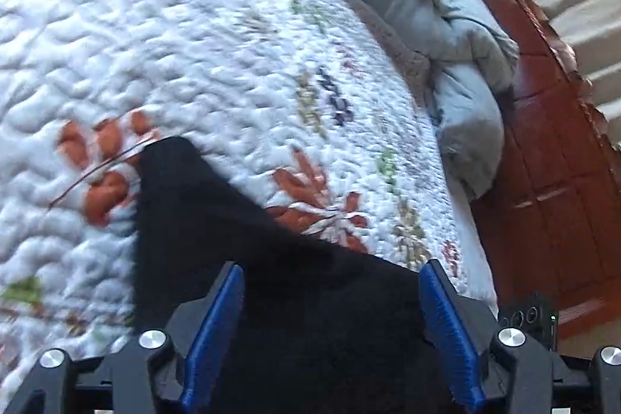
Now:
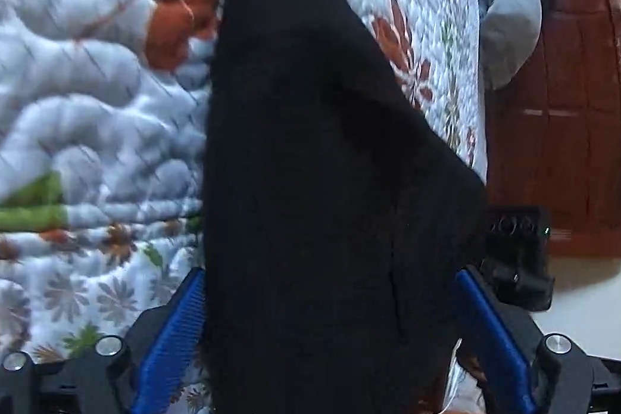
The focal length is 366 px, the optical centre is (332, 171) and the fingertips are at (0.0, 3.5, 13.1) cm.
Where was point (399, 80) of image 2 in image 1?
[314, 216]
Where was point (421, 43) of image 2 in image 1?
[343, 179]
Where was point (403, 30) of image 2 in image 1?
[314, 174]
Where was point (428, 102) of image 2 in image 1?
[363, 228]
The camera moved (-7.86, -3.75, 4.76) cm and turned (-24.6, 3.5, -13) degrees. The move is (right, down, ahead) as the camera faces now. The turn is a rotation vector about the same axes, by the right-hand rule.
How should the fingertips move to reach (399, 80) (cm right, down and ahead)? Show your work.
Same point in image 1: (314, 216)
Lens distortion: small
Corrected for the turn = (314, 216) rotated by (24.6, -3.5, 13) degrees = (299, 48)
Shift in x = 299 − 399 = -100 px
Pixels from centre = 299 − 332 = -33 px
Depth = (focal length × move right − pixels from centre × move ahead) / shift = (366 × (-7.86) − (-33) × 4.76) / (-100) = (-2876.76 − (-157.08)) / (-100) = -2719.68 / (-100) = 27.2 cm
Right of the camera ≈ 5.1 cm
Down from the camera ≈ -7.0 cm
Offset = (right, down, depth) − fingertips = (5.1, -7.0, 27.2) − (0.0, 3.5, 13.1) = (5.1, -10.5, 14.1) cm
Between the fingers? no
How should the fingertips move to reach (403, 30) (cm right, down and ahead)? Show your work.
Same point in image 1: (314, 174)
Lens distortion: small
Corrected for the turn = (314, 174) rotated by (24.6, -3.5, 13) degrees = (307, 0)
Shift in x = 307 − 403 = -96 px
Pixels from centre = 307 − 332 = -25 px
Depth = (focal length × move right − pixels from centre × move ahead) / shift = (366 × (-7.86) − (-25) × 4.76) / (-96) = (-2876.76 − (-119)) / (-96) = -2757.76 / (-96) = 28.7 cm
Right of the camera ≈ 6.0 cm
Down from the camera ≈ -11.9 cm
Offset = (right, down, depth) − fingertips = (6.0, -11.9, 28.7) − (0.0, 3.5, 13.1) = (6.0, -15.4, 15.6) cm
Between the fingers? no
